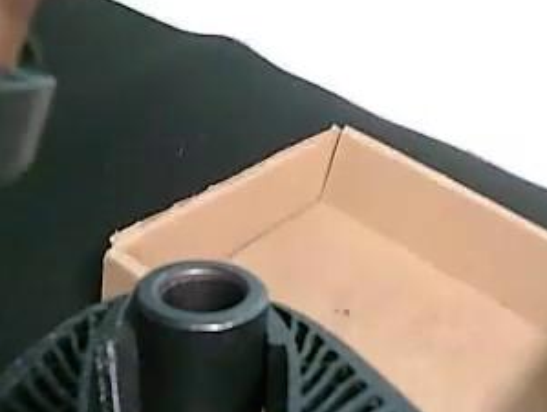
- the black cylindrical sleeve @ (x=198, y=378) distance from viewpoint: 0.120 metres
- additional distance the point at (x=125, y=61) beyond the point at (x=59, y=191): 0.143 metres
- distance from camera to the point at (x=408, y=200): 0.396 metres
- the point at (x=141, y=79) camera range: 0.529 metres
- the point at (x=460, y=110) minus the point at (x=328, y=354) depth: 0.376 metres
